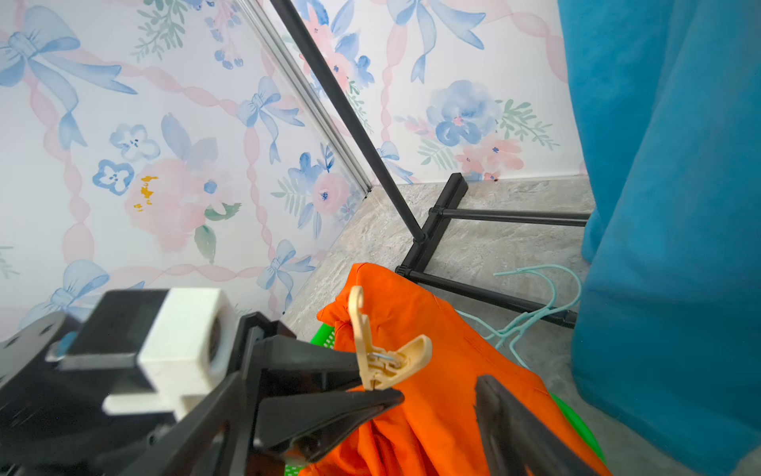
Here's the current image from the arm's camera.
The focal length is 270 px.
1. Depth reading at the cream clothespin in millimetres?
Roughly 137 millimetres from the viewpoint.
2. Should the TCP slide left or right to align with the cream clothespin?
Right!
